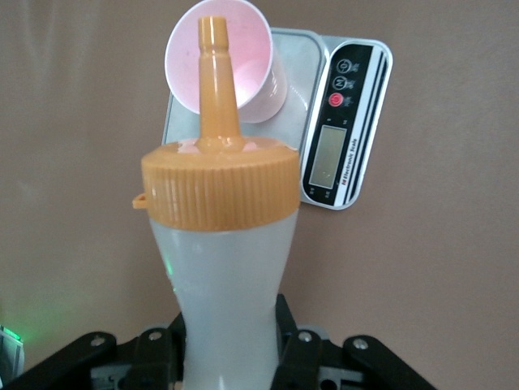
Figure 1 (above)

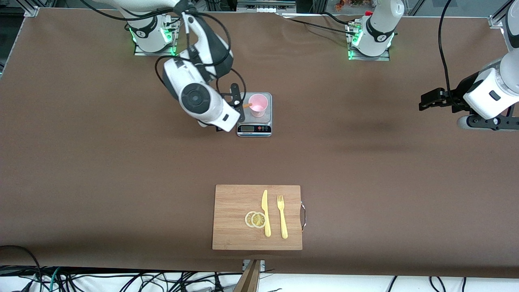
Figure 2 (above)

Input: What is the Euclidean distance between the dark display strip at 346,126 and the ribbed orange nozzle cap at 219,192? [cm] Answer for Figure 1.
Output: 22.0
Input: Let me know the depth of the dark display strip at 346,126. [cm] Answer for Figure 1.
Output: 27.6
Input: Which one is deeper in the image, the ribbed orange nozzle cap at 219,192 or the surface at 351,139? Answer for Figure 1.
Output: surface at 351,139
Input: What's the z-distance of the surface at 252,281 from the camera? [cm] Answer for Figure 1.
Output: 9.8
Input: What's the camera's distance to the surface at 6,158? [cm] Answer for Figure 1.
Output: 45.5
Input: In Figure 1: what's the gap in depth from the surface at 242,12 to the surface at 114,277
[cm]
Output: 20.6
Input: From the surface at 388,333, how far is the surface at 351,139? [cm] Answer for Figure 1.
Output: 18.6
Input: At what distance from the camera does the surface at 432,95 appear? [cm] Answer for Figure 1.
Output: 26.9
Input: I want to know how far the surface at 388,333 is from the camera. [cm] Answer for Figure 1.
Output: 29.6
